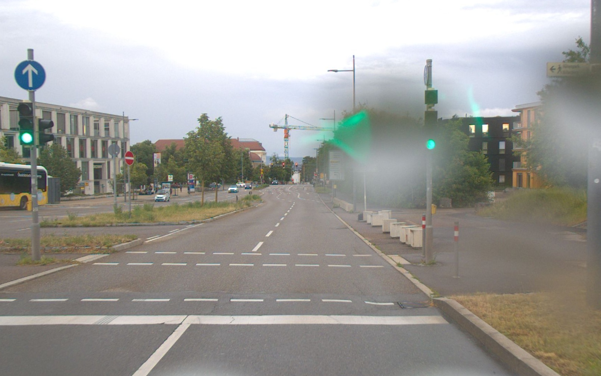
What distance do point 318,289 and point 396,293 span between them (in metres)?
1.26

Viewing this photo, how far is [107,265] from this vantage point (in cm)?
1233

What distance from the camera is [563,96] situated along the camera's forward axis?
25826 mm

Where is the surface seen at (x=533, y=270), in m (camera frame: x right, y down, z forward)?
(4.34, 1.46, 11.04)

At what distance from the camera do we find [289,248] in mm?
16648

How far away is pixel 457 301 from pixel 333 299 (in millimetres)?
1784

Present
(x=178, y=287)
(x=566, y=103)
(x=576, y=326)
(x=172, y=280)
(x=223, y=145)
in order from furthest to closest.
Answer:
(x=223, y=145), (x=566, y=103), (x=172, y=280), (x=178, y=287), (x=576, y=326)

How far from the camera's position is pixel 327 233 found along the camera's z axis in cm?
2332

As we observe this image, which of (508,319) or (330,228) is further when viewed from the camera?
(330,228)

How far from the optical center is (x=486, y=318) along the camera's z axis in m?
6.96

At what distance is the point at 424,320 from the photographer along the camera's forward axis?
7.40 meters

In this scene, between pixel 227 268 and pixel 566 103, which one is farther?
pixel 566 103

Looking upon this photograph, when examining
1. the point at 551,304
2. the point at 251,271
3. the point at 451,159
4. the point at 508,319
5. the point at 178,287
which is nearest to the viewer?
the point at 508,319

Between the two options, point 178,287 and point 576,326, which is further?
point 178,287

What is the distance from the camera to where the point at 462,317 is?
734cm

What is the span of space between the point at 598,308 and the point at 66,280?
26.7 ft

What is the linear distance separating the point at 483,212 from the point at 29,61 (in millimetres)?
28142

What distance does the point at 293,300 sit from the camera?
28.3 ft

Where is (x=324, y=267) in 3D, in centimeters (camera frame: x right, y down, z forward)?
(51, 156, 1244)

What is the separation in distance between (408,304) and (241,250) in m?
7.81

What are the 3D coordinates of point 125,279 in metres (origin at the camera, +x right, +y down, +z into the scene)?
(-2.97, 1.49, 10.39)

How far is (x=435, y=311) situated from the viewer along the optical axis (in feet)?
26.0

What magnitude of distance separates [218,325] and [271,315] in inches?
31.2
